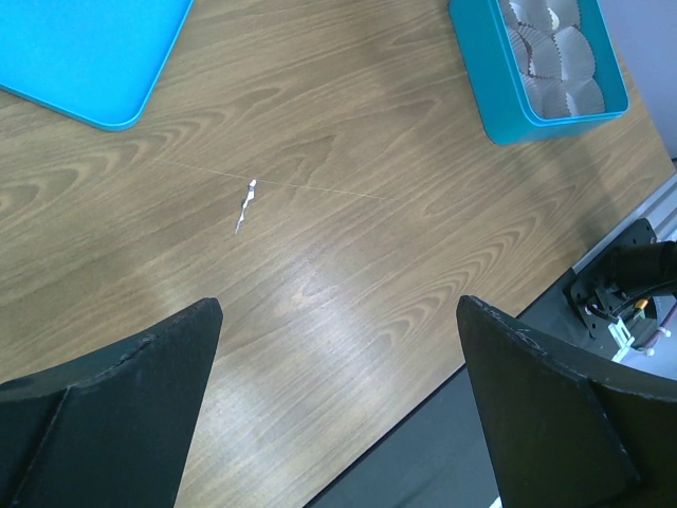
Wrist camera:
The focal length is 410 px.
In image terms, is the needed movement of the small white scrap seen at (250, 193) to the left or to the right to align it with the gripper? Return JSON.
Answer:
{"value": "right"}
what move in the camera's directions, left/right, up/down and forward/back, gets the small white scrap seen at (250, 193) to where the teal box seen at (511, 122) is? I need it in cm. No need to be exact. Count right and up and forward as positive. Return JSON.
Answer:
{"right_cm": 26, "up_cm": 9, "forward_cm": 9}
